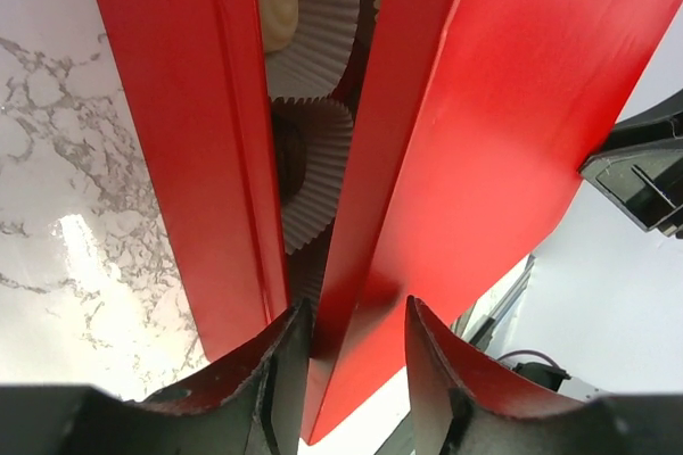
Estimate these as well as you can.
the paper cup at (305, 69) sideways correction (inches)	0.7 left
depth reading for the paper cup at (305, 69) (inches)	6.5
